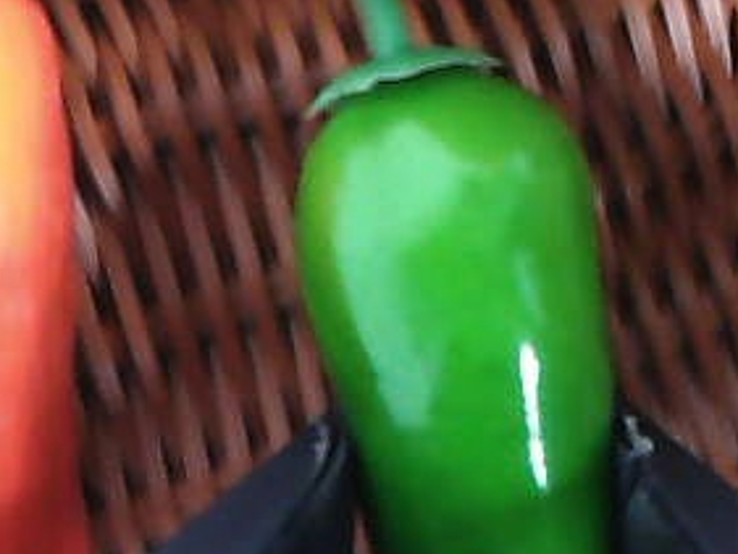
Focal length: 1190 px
How far does the pepper located at 468,445 lie from the point of view of this shot in centimetres? Number only.
11.2

Give me the range from the camera to point 665,500. Measure in centimetres. Number only.
10.7

From this vantage point, how far off is point 405,182 in centimetres? Number only.
11.2

